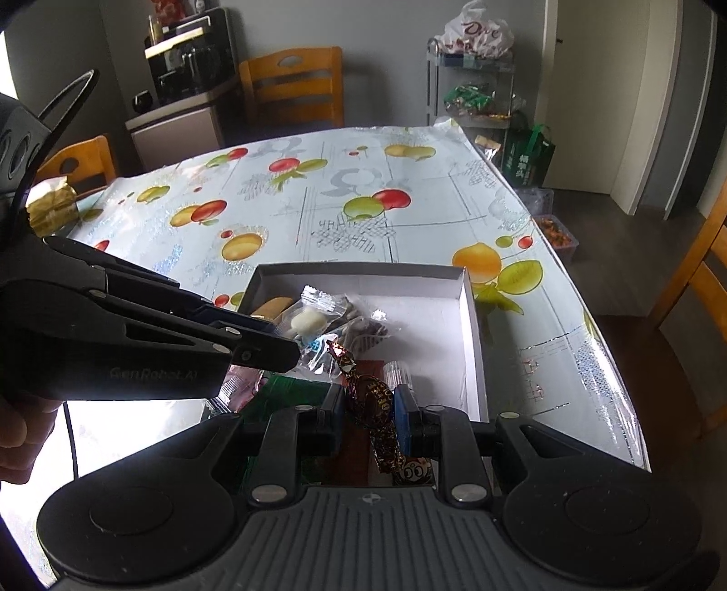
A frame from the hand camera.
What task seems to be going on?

Picking up or placing a wrapped item

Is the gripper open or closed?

Nearly closed, holding something

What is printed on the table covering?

Colourful fruit and leaves

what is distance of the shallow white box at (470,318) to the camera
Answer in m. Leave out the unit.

0.262

